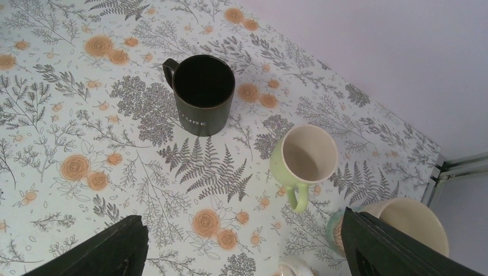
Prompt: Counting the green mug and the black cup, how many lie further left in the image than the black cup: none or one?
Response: none

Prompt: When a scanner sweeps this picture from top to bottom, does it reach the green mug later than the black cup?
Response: yes

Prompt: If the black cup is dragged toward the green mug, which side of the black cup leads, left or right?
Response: right

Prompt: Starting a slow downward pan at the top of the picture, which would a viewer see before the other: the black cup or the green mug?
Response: the black cup

